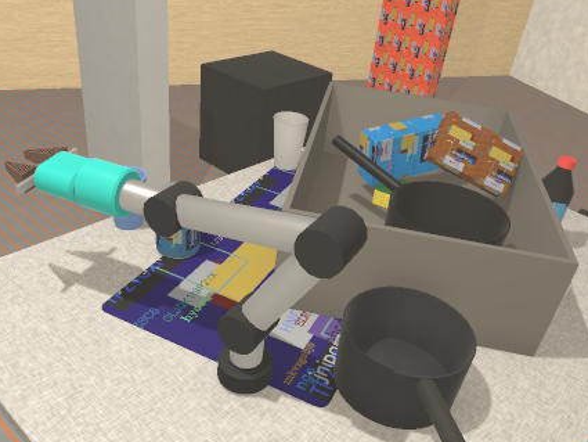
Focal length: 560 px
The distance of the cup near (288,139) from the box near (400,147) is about 240 millimetres.
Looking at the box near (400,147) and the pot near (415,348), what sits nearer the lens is the pot.
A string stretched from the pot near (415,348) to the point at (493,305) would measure 125 millimetres.
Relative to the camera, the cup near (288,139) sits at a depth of 1224 millimetres.
